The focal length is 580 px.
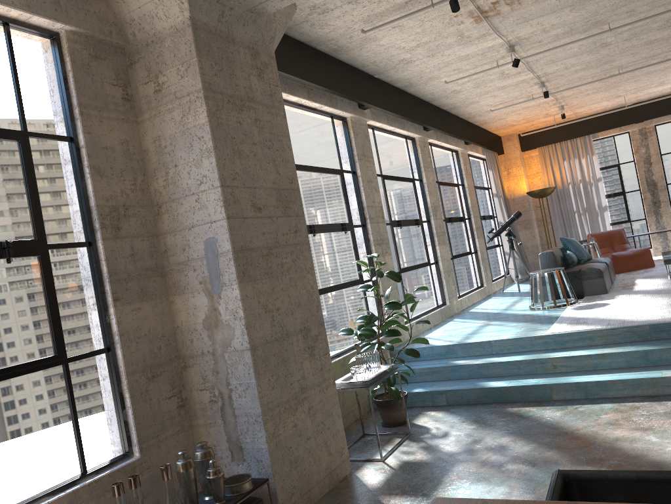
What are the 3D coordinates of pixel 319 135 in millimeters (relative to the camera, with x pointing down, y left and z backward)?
(-1224, 169, -6114)

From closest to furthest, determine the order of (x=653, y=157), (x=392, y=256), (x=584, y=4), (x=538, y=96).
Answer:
(x=584, y=4) → (x=392, y=256) → (x=538, y=96) → (x=653, y=157)

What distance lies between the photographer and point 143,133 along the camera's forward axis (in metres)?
3.79

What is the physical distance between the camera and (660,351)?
4.94 m

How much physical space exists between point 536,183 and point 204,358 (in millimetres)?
11212

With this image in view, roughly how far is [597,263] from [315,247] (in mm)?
4919

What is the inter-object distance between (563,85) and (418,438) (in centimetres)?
687

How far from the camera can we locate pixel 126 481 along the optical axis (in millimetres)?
3253

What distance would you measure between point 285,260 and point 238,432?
1.16 metres

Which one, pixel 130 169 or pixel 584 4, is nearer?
pixel 130 169

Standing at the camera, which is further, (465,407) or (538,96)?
(538,96)

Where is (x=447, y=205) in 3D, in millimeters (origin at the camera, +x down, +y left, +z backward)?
(-773, -1844, -9591)

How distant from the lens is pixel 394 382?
507cm

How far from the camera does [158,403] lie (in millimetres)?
3546

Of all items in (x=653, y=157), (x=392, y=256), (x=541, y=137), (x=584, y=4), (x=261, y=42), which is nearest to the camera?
(x=261, y=42)

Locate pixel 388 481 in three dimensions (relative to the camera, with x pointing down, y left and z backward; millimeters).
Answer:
(1551, -362, -3936)

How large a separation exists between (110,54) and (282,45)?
1878mm

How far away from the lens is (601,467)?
3.53m

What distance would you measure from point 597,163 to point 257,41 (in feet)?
34.0

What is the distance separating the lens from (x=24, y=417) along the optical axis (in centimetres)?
289

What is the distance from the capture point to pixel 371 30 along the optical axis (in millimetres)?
5357

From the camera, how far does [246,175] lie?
3762 mm

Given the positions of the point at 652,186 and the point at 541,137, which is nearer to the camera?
the point at 652,186
